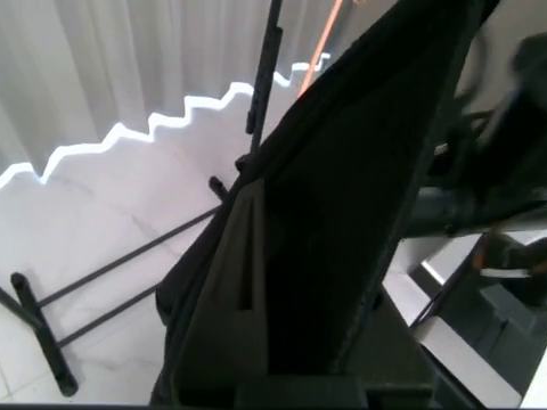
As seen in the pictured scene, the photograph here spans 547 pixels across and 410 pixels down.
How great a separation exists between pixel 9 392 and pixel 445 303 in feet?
3.495

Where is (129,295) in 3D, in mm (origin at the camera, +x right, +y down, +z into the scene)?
(-450, 283, 1131)

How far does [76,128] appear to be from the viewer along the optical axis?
1.385 metres

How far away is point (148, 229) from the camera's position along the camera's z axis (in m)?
1.275

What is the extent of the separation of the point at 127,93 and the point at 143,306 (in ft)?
2.689

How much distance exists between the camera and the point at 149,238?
125.6cm

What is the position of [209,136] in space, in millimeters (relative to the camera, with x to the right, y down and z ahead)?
(-276, -295, 1582)

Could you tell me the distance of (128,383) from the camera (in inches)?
39.10

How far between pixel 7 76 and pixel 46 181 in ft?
1.225

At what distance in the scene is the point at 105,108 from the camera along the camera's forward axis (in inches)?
55.87

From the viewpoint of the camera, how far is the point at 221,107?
1.694 m

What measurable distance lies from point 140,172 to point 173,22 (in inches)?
22.36

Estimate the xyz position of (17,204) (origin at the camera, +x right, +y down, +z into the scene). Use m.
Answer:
(-0.878, -0.002, 1.215)

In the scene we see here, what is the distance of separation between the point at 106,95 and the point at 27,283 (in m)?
0.734

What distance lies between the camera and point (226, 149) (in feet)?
5.106

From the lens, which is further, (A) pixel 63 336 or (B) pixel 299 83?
(B) pixel 299 83

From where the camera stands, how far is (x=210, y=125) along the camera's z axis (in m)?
1.618

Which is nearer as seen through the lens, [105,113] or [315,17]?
[105,113]

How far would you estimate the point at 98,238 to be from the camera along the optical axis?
3.988 ft

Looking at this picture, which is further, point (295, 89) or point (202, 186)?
point (295, 89)

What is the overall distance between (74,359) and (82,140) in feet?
2.723

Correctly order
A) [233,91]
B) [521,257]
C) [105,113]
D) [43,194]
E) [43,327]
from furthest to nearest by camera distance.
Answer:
1. [233,91]
2. [105,113]
3. [43,194]
4. [43,327]
5. [521,257]

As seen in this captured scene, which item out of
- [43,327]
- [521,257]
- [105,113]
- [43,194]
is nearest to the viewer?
[521,257]
